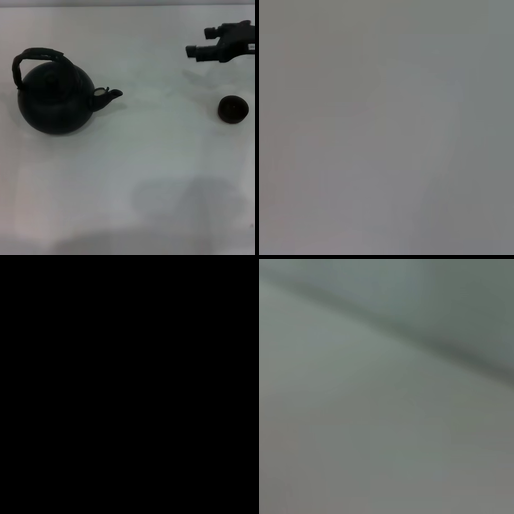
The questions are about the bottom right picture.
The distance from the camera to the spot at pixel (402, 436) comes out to 40.5 cm.
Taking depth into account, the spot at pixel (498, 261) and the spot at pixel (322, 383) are 14.2 cm apart.
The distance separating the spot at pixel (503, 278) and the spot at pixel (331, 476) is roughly 15.7 cm.
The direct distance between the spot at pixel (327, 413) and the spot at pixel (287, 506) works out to 7.8 cm.
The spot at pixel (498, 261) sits 40.8 cm from the camera.
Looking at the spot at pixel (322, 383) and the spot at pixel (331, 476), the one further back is the spot at pixel (322, 383).
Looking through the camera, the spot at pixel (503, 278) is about 41.3 cm away.
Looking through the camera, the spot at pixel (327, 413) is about 42.9 cm away.
